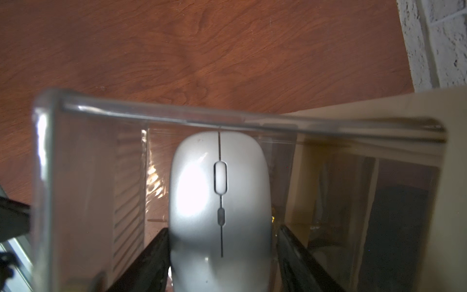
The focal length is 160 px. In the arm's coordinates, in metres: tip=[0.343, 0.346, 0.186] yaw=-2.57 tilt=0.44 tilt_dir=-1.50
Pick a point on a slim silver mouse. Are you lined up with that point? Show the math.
Slim silver mouse: at (220, 191)
Where the gripper would land: (228, 237)
Error right in the image ~ -0.005 m
Error up in the image ~ 0.028 m
Image right, in the arm's axes = (cos(yaw), sin(yaw)) = (cos(-2.57), sin(-2.57)) = (-0.841, -0.541)
Image up, in the arm's axes = (-sin(yaw), cos(yaw)) = (0.541, -0.841)
Move = error right * image right + error up * image up = -0.005 * (-0.841, -0.541) + 0.028 * (0.541, -0.841) = (0.019, -0.021) m
Target = tip + move = (0.343, 0.346) + (0.019, -0.021) = (0.362, 0.325) m
Length of the move = sqrt(0.019**2 + (-0.021)**2) = 0.028 m
Lined up (within 0.02 m)? 0.028 >= 0.02, so no
